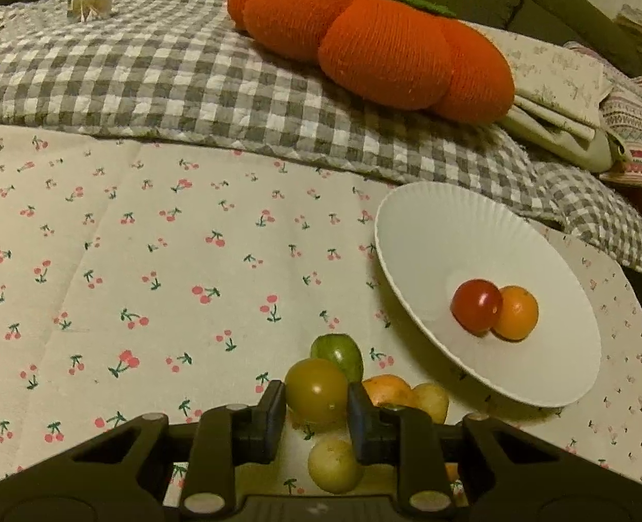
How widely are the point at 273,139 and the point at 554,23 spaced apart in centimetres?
86.6

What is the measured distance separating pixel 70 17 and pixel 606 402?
740 mm

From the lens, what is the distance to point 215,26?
0.40 m

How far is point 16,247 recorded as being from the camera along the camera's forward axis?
0.644ft

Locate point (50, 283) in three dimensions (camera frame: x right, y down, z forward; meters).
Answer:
(-0.162, 0.009, 0.189)

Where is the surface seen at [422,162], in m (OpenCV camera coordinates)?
(0.099, -0.097, 0.357)

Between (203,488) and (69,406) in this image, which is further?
(69,406)

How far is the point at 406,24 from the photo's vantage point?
30.5 cm

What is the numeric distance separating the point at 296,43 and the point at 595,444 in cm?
42.7

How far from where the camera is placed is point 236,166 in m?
0.31

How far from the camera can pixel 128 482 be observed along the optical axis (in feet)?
0.19

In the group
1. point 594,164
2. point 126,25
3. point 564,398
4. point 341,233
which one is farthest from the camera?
point 594,164

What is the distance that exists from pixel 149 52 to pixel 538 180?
0.47m

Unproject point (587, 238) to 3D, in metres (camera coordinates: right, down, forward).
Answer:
(0.339, -0.038, 0.406)

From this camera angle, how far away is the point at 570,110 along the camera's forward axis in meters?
0.47

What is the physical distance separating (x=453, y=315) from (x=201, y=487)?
0.23 m

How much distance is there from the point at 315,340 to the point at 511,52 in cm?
64.8

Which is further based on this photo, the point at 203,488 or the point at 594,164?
the point at 594,164

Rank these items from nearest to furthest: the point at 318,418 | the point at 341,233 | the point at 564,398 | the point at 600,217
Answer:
the point at 318,418 → the point at 564,398 → the point at 341,233 → the point at 600,217

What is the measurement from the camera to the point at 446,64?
315mm

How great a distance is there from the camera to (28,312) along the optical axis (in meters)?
0.17

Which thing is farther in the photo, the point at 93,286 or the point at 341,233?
the point at 341,233

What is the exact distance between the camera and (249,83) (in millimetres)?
320
